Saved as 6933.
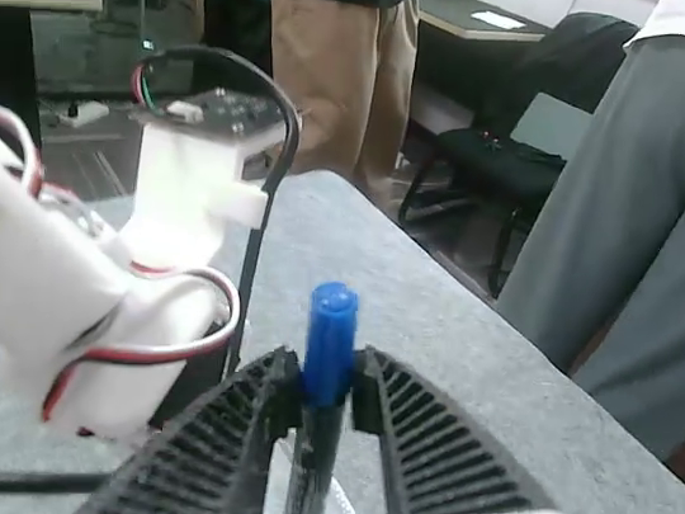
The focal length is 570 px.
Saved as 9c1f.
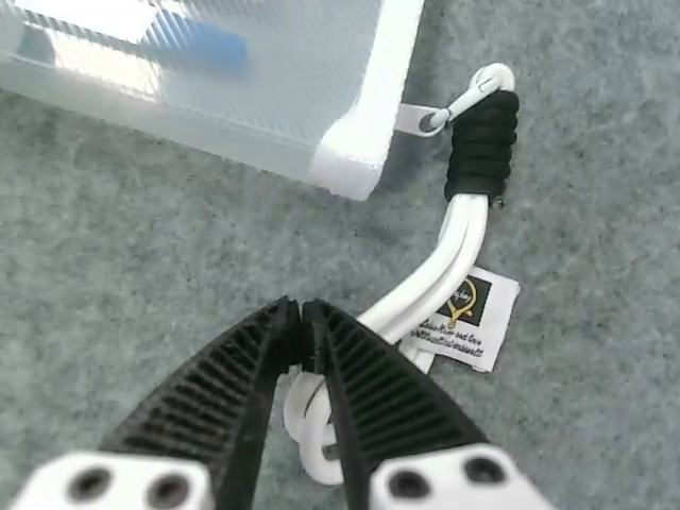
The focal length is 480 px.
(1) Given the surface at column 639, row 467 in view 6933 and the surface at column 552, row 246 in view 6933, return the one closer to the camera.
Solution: surface at column 639, row 467 in view 6933
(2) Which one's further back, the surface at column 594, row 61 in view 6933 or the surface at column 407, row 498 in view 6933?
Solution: surface at column 594, row 61 in view 6933
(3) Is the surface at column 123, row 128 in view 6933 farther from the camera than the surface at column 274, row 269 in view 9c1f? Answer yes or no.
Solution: Yes.
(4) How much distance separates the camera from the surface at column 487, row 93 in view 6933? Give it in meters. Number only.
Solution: 1.99
